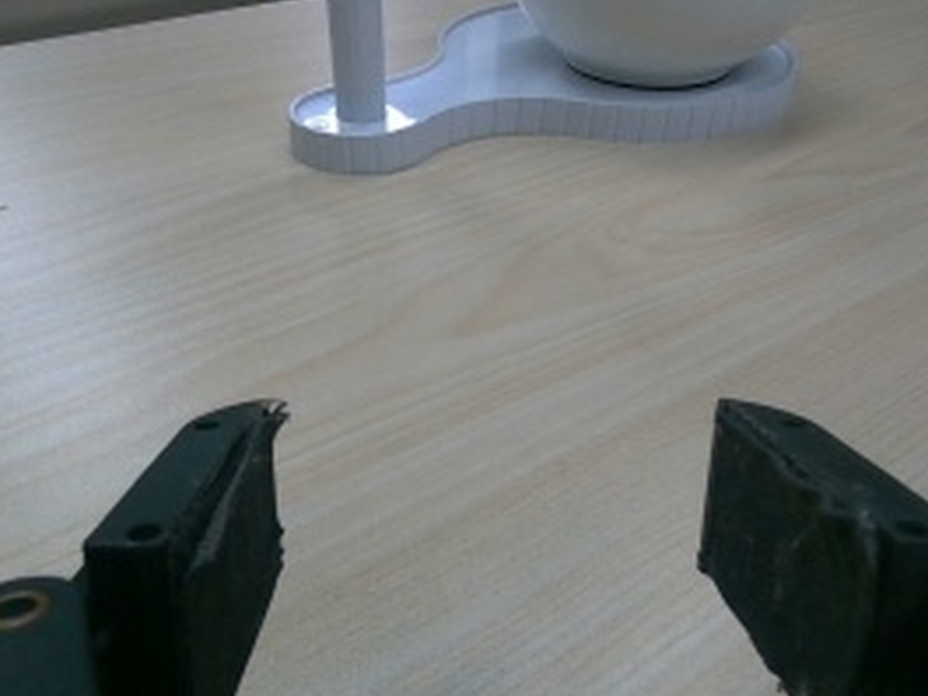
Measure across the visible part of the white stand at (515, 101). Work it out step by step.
Actual span ≈ 16.2 cm
Opposite edges: (333, 72), (723, 136)
Span in the image = √((723 − 333)² + (136 − 72)²) = 395 px
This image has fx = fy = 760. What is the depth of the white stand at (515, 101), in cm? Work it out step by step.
Distance = focal length × actual span ÷ span in the image = 760 × 16.2 ÷ 395 = 31.2 cm
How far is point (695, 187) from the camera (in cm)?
28.3
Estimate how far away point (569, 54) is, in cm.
31.8
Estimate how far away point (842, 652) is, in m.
0.074
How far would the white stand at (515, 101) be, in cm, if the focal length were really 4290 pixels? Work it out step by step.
Distance = focal length × actual span ÷ span in the image = 4290 × 16.2 ÷ 395 = 175.9 cm
